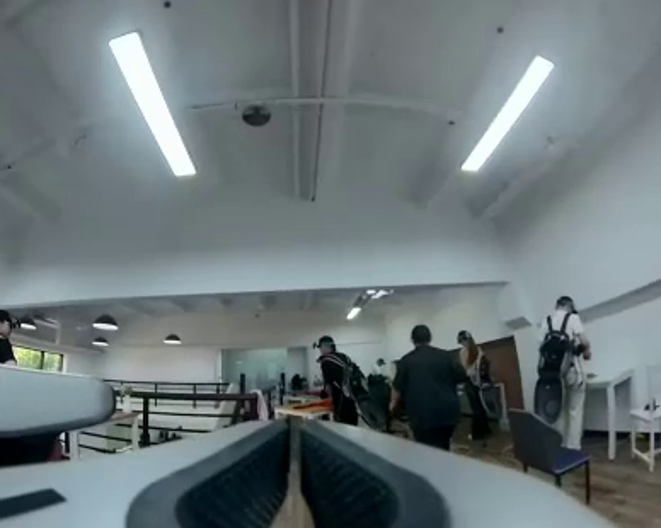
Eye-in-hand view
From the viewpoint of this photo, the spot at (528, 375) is 3.0 m away.
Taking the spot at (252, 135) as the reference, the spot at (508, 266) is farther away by 0.9 m.
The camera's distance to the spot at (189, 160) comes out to 1.9 m.
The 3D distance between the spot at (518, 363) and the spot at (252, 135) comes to 4.8 m.
